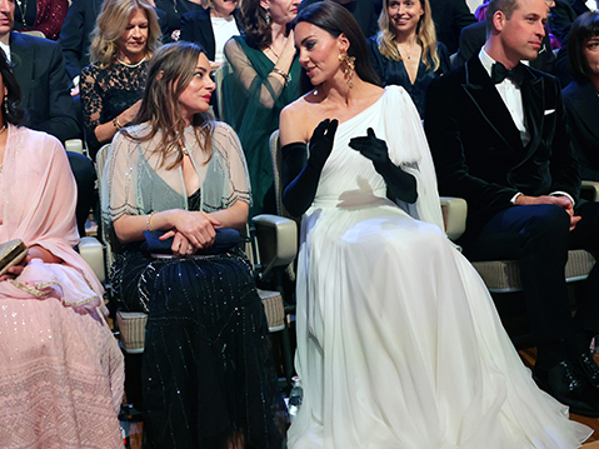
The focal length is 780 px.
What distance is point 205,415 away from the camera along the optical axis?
2296 mm

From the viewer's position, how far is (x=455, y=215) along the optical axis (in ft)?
9.26

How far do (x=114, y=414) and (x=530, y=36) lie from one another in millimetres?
2069

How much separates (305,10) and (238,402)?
4.60 feet

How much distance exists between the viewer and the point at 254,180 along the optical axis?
3.43 meters

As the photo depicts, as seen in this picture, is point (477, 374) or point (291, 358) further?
point (291, 358)

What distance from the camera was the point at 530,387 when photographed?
248cm

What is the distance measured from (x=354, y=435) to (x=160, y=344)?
64cm

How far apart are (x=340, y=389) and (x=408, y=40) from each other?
2.07m

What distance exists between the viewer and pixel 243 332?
93.5 inches

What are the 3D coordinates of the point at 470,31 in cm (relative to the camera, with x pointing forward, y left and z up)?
(439, -96, 108)

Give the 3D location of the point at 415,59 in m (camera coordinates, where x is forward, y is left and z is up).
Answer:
(3.83, -0.57, 0.81)

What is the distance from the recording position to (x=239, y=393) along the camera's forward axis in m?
2.37

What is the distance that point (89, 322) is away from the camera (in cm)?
220

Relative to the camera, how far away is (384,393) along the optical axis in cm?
238

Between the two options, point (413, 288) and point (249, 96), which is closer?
point (413, 288)

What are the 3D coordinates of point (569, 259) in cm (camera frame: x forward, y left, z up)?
(295, -103, -13)

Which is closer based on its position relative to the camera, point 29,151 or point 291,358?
point 29,151

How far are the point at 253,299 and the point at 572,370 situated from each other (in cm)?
118

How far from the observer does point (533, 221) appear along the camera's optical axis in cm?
277

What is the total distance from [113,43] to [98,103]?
0.28 meters

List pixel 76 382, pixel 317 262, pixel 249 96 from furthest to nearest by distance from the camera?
pixel 249 96
pixel 317 262
pixel 76 382

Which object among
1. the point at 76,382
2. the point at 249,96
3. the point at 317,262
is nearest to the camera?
the point at 76,382
